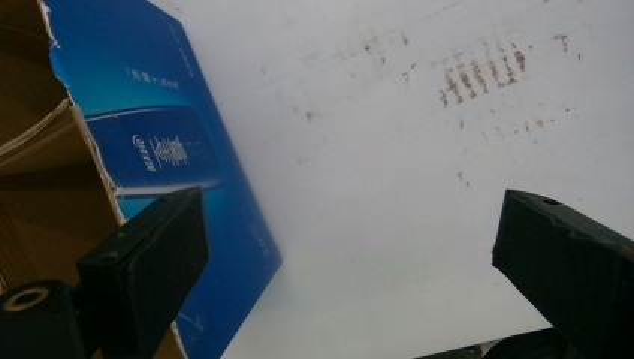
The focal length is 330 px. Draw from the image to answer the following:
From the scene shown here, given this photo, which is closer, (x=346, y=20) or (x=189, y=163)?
(x=189, y=163)

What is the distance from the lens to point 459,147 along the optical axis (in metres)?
0.28

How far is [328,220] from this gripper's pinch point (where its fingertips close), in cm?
19.7

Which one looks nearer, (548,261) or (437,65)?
(548,261)

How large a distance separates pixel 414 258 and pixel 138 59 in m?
0.27

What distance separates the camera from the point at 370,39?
277mm

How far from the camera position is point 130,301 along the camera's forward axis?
0.06 metres

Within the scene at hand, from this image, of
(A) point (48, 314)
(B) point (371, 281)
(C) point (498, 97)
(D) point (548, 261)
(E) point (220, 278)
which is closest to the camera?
(A) point (48, 314)

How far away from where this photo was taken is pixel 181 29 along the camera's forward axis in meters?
0.29

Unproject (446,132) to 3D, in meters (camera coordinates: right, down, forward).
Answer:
(0.112, -0.041, 0.281)

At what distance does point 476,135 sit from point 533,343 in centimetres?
20.3

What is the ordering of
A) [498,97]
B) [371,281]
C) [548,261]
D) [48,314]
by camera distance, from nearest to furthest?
[48,314]
[548,261]
[498,97]
[371,281]

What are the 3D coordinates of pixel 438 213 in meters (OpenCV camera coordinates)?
(0.110, 0.030, 0.293)

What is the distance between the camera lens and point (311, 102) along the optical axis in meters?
0.29

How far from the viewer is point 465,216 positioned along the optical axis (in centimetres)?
29.0

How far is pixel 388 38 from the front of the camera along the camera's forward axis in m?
0.28

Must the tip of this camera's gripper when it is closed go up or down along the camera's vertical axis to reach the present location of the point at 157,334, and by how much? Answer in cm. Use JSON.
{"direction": "down", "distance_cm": 2.7}

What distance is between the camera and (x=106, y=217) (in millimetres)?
260

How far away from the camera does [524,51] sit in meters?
0.26

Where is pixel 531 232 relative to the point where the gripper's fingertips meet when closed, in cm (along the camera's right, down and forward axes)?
(4.5, 0.6, -3.2)

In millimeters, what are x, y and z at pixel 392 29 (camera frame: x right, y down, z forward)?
(63, -128, 273)

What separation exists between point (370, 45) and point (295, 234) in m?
0.18

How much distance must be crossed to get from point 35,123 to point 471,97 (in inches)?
13.29

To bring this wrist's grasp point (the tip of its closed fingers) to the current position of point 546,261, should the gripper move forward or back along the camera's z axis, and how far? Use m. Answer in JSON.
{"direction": "back", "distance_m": 0.036}

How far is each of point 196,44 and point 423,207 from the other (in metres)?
0.26

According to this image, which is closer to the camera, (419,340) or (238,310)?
(238,310)

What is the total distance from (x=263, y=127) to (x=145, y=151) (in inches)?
5.20
